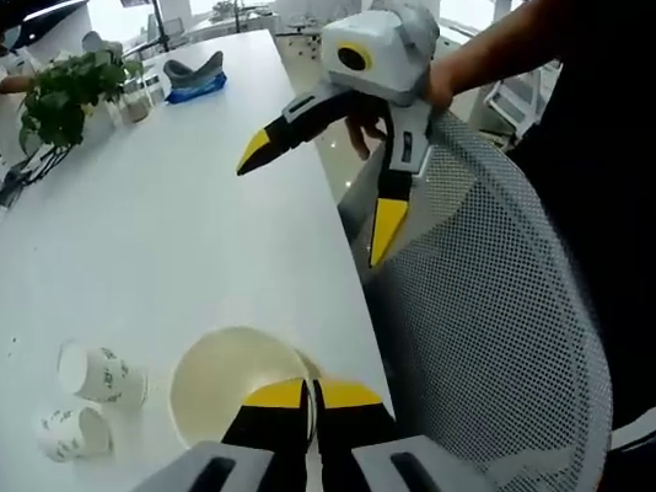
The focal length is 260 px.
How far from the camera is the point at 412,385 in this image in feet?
0.834

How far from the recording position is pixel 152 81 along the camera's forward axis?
51.2 cm

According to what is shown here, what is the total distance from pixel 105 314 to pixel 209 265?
0.543 feet

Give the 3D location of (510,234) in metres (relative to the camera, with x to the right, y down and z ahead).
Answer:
(0.158, -0.012, 0.184)

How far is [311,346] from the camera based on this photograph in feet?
0.791

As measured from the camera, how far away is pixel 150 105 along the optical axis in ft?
1.771

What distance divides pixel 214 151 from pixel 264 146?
245mm

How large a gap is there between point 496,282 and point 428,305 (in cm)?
8.3

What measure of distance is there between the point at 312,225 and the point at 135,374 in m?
0.271

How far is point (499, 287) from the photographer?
192 millimetres

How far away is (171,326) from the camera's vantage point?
0.238 metres

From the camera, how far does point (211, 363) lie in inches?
4.20

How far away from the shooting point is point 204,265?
0.931 ft

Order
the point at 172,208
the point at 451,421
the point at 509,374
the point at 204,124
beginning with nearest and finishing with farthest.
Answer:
the point at 509,374 → the point at 451,421 → the point at 172,208 → the point at 204,124

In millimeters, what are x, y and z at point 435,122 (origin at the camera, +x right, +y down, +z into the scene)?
(108, -122, 221)

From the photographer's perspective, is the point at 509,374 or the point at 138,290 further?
the point at 138,290

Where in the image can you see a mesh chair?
[499, 319]

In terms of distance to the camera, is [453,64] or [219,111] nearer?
[453,64]
